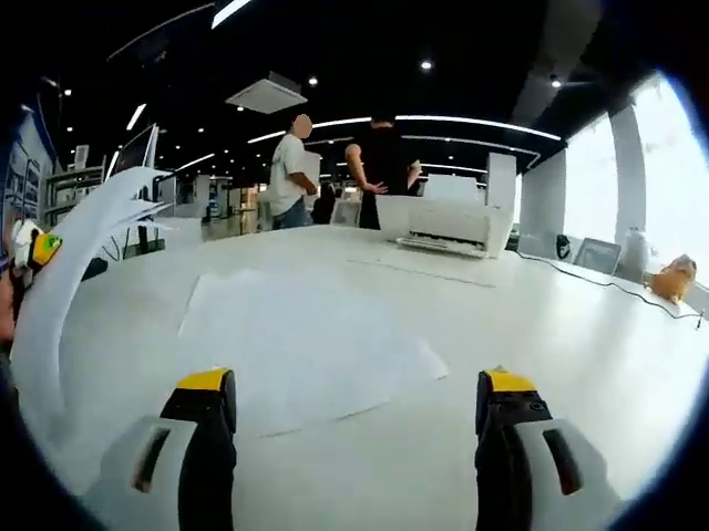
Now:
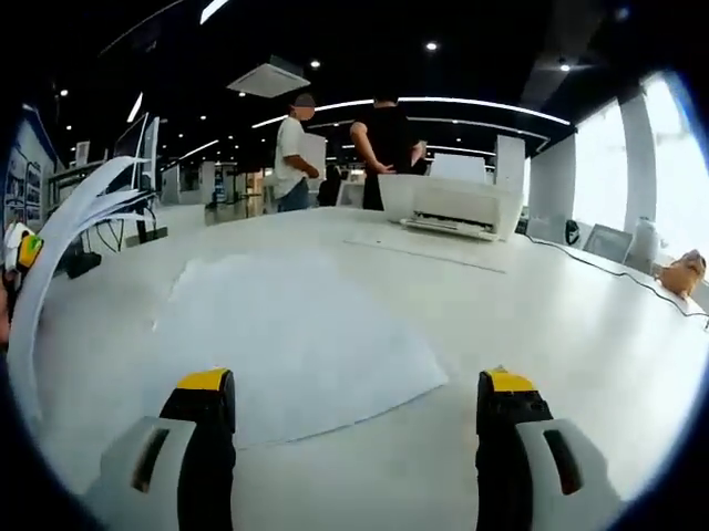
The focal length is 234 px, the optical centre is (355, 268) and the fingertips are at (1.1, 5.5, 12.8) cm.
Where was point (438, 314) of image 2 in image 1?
[434, 324]
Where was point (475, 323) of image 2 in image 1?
[471, 329]
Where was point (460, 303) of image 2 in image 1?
[456, 313]
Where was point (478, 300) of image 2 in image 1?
[472, 310]
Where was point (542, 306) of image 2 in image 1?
[530, 315]
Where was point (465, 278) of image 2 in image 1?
[459, 292]
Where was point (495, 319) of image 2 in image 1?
[488, 326]
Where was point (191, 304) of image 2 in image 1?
[205, 314]
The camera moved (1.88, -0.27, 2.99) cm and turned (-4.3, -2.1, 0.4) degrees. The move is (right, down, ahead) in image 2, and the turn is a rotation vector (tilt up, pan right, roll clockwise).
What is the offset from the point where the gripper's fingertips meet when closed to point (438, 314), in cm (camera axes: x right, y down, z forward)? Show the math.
In image 1: (434, 324)
Lens distortion: small
With the camera's turn undone = (434, 324) rotated by (4.3, 2.1, -0.4) degrees = (443, 306)
Parallax in y = 306 − 314 = -8 px, too small to triangulate
Estimated depth ≈ 19.4 cm
Right of the camera ≈ 7.3 cm
Down from the camera ≈ 4.1 cm
From the fingertips = (right, down, depth) − fingertips = (7.3, 4.1, 19.4) − (1.1, 5.5, 12.8) = (6.2, -1.4, 6.6) cm
Is that point where the fingertips would close? no
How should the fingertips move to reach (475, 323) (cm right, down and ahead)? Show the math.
In image 1: (471, 329)
Lens distortion: too large to triangulate
Estimated depth ≈ 17.9 cm
Right of the camera ≈ 10.4 cm
Down from the camera ≈ 4.8 cm
From the fingertips = (right, down, depth) − fingertips = (10.4, 4.8, 17.9) − (1.1, 5.5, 12.8) = (9.3, -0.7, 5.1) cm
Is that point where the fingertips would close? no
